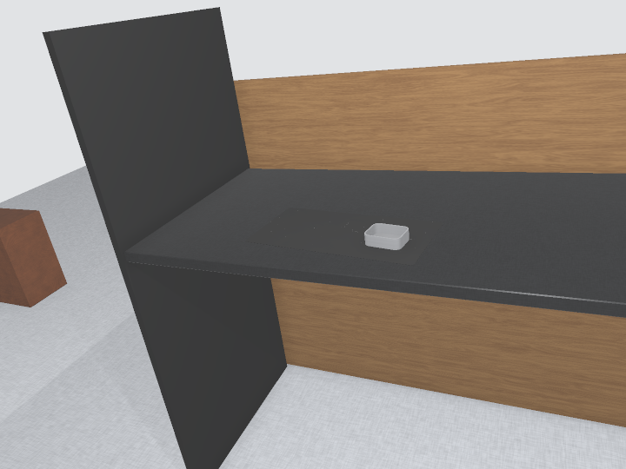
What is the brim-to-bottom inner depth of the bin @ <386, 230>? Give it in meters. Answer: roughly 0.024 meters
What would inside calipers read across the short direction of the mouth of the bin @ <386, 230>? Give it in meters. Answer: roughly 0.063 meters
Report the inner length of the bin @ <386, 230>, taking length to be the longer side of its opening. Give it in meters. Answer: roughly 0.084 meters
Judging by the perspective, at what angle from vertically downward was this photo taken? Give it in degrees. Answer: roughly 65°
